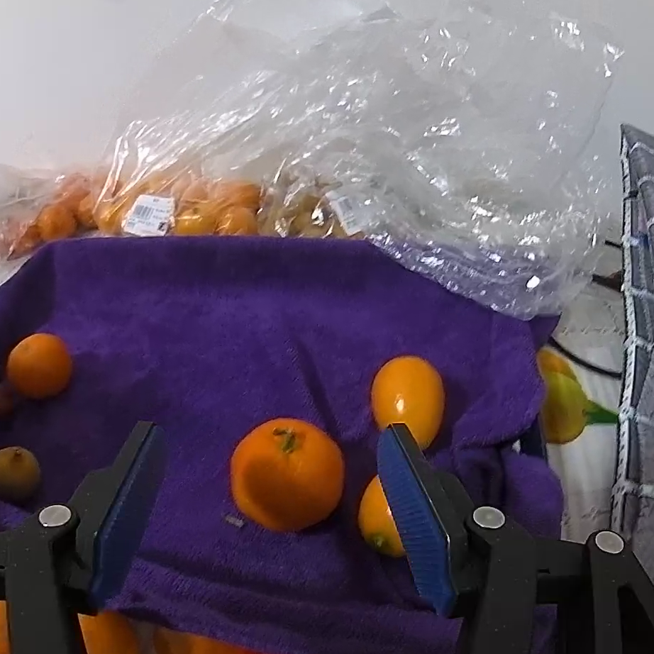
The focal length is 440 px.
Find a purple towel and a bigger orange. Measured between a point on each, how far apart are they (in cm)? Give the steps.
Purple towel: at (228, 333), depth ≈ 25.9 cm
Bigger orange: at (287, 472), depth ≈ 14.4 cm
Gap across the image ≈ 5.4 cm
Depth gap = 25.9 − 14.4 = 11.5 cm
Straight-line distance = √(gap across the image² + depth gap²) = √(5.4² + 11.5²) = 12.7 cm
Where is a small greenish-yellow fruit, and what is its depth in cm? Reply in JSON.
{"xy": [13, 472], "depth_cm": 16.6}
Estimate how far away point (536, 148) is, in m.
0.201
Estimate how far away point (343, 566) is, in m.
0.140
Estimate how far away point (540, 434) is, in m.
0.140
